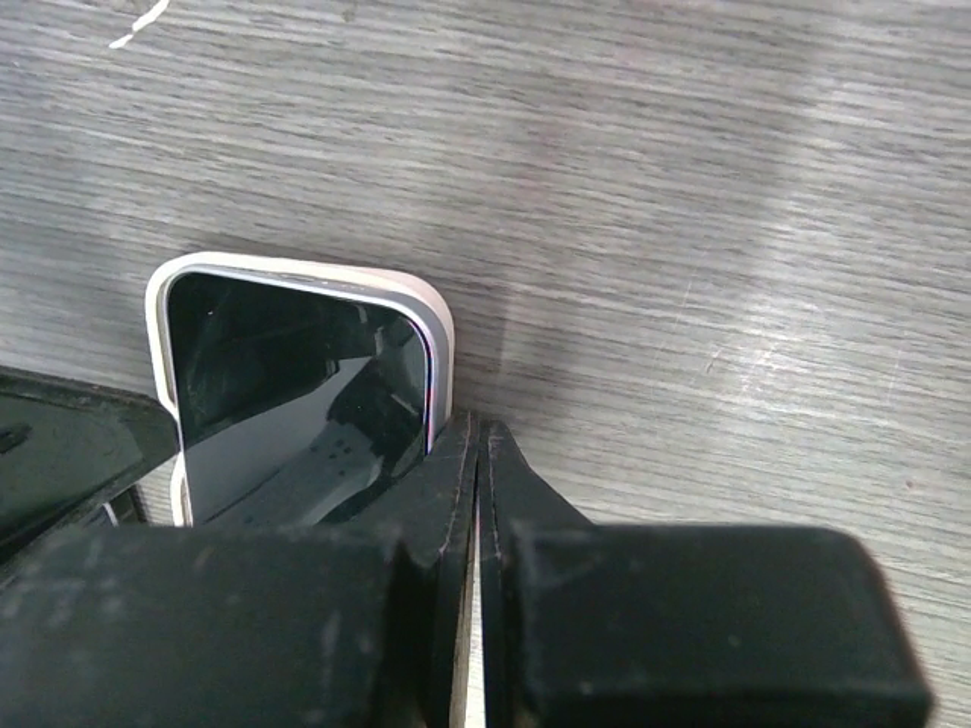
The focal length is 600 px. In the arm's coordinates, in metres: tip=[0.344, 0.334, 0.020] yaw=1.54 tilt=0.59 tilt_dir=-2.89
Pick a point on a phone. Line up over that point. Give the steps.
Phone: at (305, 372)
Where the gripper would land: (476, 435)
Gap right in the image ~ -0.041 m
Gap up in the image ~ 0.015 m
Image right, in the arm's axes = (cos(yaw), sin(yaw)) = (cos(1.54), sin(1.54)) = (0.031, 1.000)
Image up, in the arm's axes = (-sin(yaw), cos(yaw)) = (-1.000, 0.031)
Move = gap right * image right + gap up * image up = -0.041 * (0.031, 1.000) + 0.015 * (-1.000, 0.031) = (-0.016, -0.041) m
Target = tip + move = (0.344, 0.334) + (-0.016, -0.041) = (0.328, 0.293) m
Length of the move = sqrt((-0.016)**2 + (-0.041)**2) = 0.044 m
Lined up already (within 0.02 m)? 0.044 >= 0.02, so no
